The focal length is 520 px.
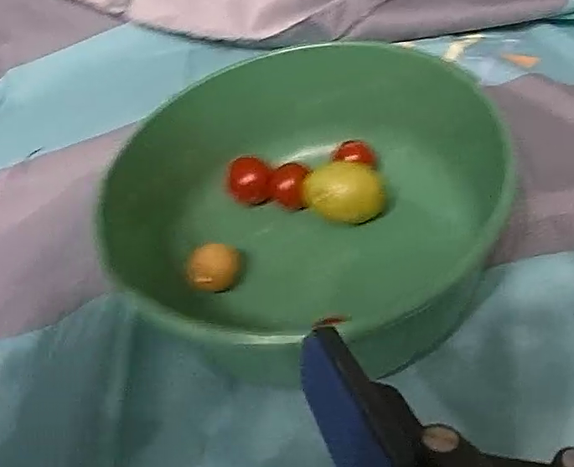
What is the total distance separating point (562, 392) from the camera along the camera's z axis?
20.7 cm

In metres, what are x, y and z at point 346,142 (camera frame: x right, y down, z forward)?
(0.039, -0.057, 0.325)

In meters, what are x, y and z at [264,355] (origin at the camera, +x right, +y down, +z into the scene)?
(-0.007, 0.044, 0.183)

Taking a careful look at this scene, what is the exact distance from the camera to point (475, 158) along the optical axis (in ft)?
0.831

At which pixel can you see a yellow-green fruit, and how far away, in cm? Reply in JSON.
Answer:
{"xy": [346, 193], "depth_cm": 28.4}

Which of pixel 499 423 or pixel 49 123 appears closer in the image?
pixel 499 423

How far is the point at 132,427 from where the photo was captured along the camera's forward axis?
226 millimetres

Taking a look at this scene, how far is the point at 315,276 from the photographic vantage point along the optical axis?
0.284 meters

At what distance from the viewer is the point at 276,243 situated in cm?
30.3

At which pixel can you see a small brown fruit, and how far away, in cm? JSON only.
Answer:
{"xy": [214, 267], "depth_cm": 27.6}

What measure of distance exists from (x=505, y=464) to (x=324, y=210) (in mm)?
216

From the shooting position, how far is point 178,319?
18.4 centimetres

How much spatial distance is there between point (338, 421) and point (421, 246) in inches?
7.61

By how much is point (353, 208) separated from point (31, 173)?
10.11 inches

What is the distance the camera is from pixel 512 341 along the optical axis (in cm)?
23.1

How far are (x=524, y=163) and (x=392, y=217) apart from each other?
10.1 cm

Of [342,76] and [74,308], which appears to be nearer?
[74,308]

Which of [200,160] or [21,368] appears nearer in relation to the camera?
[21,368]

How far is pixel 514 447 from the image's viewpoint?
0.195m
